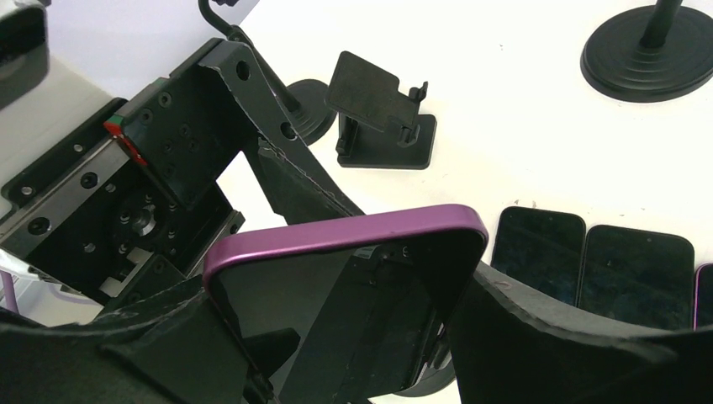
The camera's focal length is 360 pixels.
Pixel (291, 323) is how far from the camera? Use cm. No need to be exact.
10 cm
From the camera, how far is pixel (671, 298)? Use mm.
273 mm
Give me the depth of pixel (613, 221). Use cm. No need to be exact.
31 cm
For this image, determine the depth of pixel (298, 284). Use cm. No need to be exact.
9 cm
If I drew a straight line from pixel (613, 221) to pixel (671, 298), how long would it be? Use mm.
71 mm
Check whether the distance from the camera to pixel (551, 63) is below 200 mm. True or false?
False
